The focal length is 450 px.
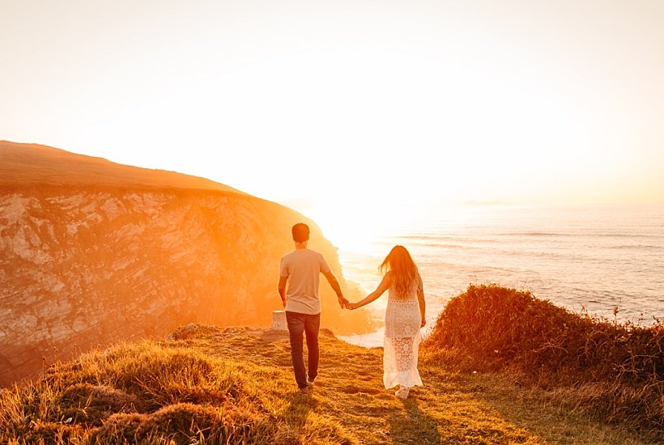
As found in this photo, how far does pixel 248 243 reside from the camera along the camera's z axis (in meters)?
43.8

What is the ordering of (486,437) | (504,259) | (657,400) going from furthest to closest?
(504,259) → (657,400) → (486,437)

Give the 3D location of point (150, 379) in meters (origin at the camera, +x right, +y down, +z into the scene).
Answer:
(-2.68, 2.31, 6.25)

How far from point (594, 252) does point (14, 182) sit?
64427mm

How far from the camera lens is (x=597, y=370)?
8.75 metres

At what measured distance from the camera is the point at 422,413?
24.0ft

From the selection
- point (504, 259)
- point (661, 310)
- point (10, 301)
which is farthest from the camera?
point (504, 259)

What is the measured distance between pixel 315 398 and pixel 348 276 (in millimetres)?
56962

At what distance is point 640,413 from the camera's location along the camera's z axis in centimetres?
768

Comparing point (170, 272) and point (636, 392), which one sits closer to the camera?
point (636, 392)

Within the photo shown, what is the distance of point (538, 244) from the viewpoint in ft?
246

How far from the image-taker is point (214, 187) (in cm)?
4810

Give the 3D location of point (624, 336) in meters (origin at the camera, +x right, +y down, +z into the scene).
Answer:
(5.24, 2.10, 8.78)

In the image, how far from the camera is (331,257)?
5408cm

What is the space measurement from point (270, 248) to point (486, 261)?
30.4m

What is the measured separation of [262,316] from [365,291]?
1701cm

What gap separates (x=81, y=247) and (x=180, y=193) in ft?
36.3

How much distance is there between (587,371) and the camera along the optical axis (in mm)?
8873

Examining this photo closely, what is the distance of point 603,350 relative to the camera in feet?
29.0

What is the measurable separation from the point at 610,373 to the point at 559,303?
27.8 meters

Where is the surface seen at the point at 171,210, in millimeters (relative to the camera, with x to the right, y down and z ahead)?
(-14427, -1007, 38429)

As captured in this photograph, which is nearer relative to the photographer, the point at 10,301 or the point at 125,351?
the point at 125,351
